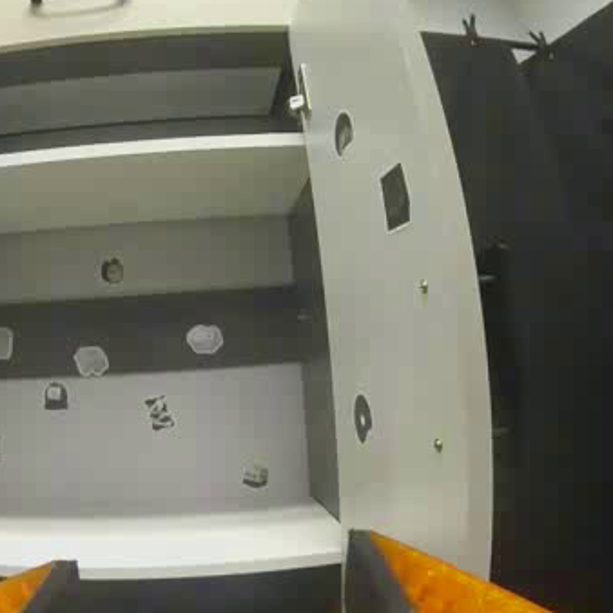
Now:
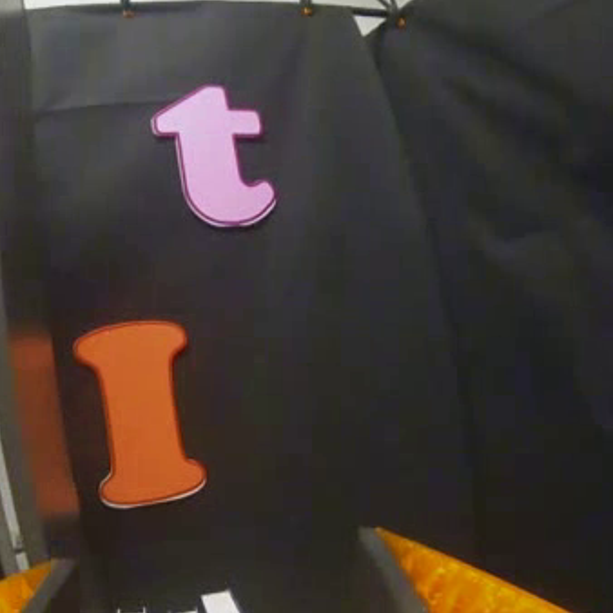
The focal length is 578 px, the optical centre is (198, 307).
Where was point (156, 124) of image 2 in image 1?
hidden
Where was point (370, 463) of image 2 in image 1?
[523, 431]
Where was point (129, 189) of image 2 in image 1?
hidden
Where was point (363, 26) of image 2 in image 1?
[518, 57]
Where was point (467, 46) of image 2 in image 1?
[606, 82]
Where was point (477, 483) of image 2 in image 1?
[603, 455]
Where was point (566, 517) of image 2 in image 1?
out of view
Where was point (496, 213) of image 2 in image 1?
out of view
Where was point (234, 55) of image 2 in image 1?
hidden
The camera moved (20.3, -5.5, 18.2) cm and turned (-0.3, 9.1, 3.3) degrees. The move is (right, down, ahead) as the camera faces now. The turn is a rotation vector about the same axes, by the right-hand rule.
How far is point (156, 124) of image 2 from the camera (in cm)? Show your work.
Match in image 1: hidden, so can't triangulate
Estimated depth ≈ 95.2 cm
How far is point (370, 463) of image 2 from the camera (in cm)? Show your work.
Match in image 1: (523, 431)
Lens distortion: too large to triangulate
Estimated depth ≈ 90.7 cm
